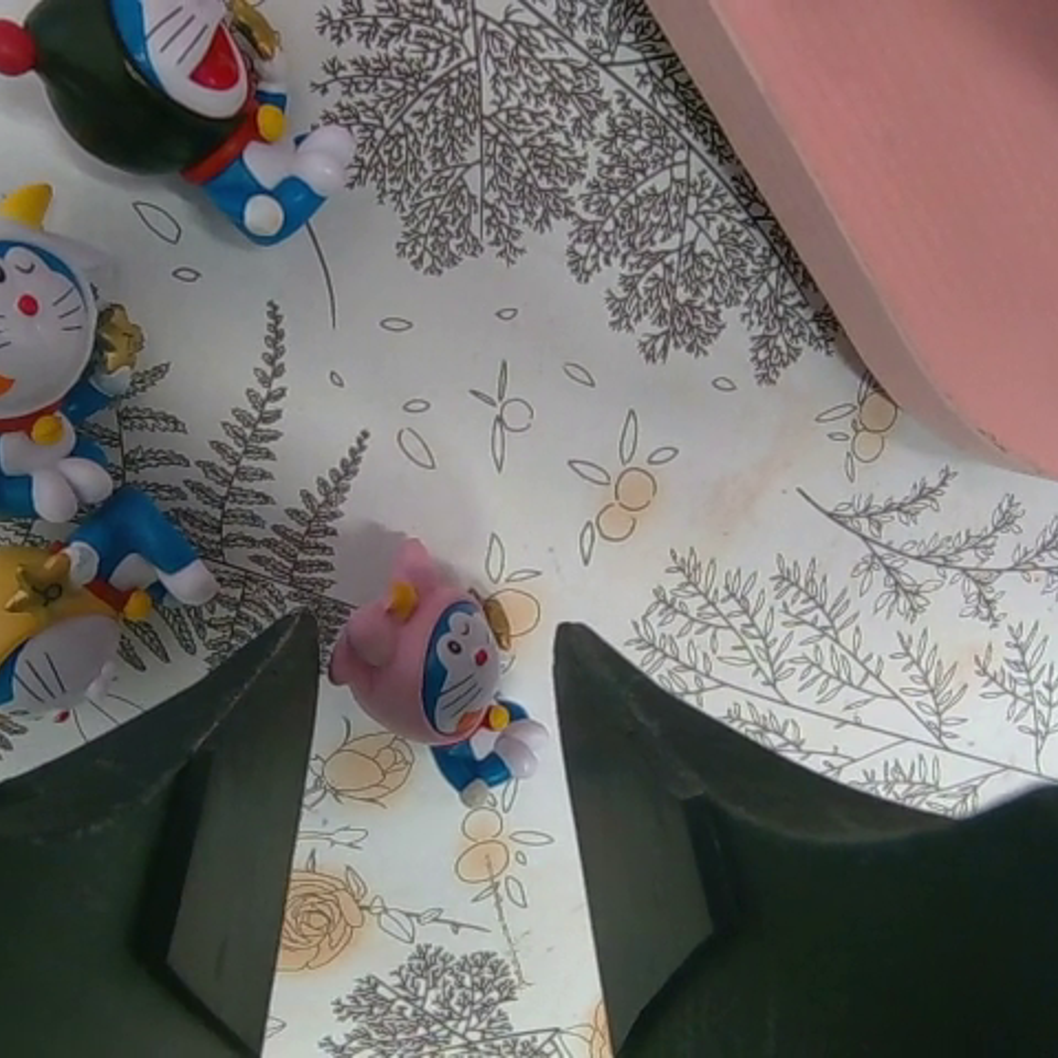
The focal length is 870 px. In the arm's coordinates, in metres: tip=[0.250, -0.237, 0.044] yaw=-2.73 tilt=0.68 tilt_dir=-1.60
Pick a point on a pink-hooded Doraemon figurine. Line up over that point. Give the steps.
Pink-hooded Doraemon figurine: at (455, 673)
Going straight down, the gripper lands at: (433, 641)
Gap right in the picture ≈ 0.002 m
Gap up in the picture ≈ -0.004 m
Picture right, in the arm's axes = (cos(yaw), sin(yaw)) = (cos(-2.73), sin(-2.73)) = (-0.916, -0.400)
Picture up, in the arm's axes = (-sin(yaw), cos(yaw)) = (0.400, -0.916)
Move = gap right * picture right + gap up * picture up = 0.002 * (-0.916, -0.400) + (-0.004) * (0.400, -0.916) = (-0.003, 0.003) m
Goal = tip + move = (0.250, -0.237) + (-0.003, 0.003) = (0.247, -0.234) m
Distance to move = sqrt((-0.003)^2 + 0.003^2) = 0.004 m
Lined up to begin with (within 0.02 m)? 0.004 < 0.02, so yes
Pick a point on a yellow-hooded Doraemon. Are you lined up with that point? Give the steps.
Yellow-hooded Doraemon: at (29, 640)
Going straight down, the gripper lands at: (433, 641)
Gap right in the picture ≈ -0.063 m
Gap up in the picture ≈ 0.008 m
Picture right, in the arm's axes = (cos(yaw), sin(yaw)) = (cos(-2.73), sin(-2.73)) = (-0.916, -0.400)
Picture up, in the arm's axes = (-sin(yaw), cos(yaw)) = (0.400, -0.916)
Move = gap right * picture right + gap up * picture up = -0.063 * (-0.916, -0.400) + 0.008 * (0.400, -0.916) = (0.061, 0.018) m
Goal = tip + move = (0.250, -0.237) + (0.061, 0.018) = (0.311, -0.219) m
Distance to move = sqrt(0.061^2 + 0.018^2) = 0.064 m
Lined up (within 0.02 m)? 0.064 >= 0.02, so no
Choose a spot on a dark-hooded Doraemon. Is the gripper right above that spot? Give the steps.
Dark-hooded Doraemon: at (173, 89)
Going straight down, the gripper lands at: (433, 641)
Gap right in the picture ≈ -0.038 m
Gap up in the picture ≈ 0.084 m
Picture right, in the arm's axes = (cos(yaw), sin(yaw)) = (cos(-2.73), sin(-2.73)) = (-0.916, -0.400)
Picture up, in the arm's axes = (-sin(yaw), cos(yaw)) = (0.400, -0.916)
Move = gap right * picture right + gap up * picture up = -0.038 * (-0.916, -0.400) + 0.084 * (0.400, -0.916) = (0.068, -0.062) m
Goal = tip + move = (0.250, -0.237) + (0.068, -0.062) = (0.318, -0.299) m
Distance to move = sqrt(0.068^2 + (-0.062)^2) = 0.092 m
Lined up (within 0.02 m)? 0.092 >= 0.02, so no
